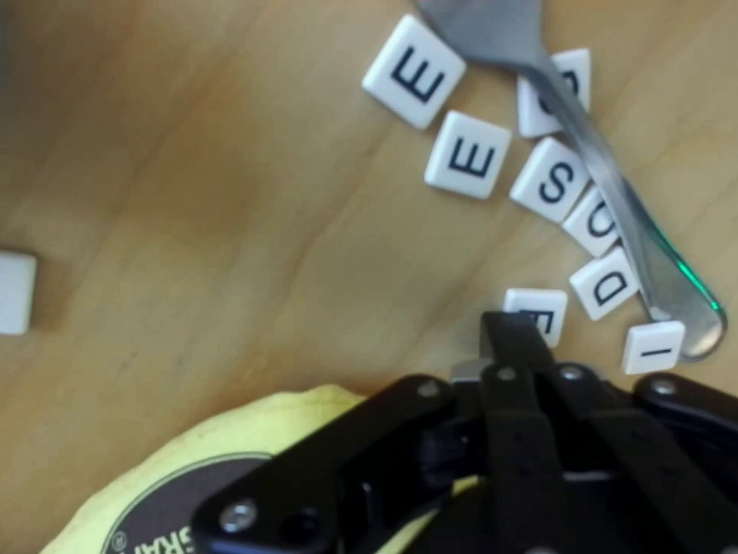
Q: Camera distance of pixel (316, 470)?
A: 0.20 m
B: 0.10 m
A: B
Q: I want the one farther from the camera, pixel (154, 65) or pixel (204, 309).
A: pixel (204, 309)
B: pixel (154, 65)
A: A
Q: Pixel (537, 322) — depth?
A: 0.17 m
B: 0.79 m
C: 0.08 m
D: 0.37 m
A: A
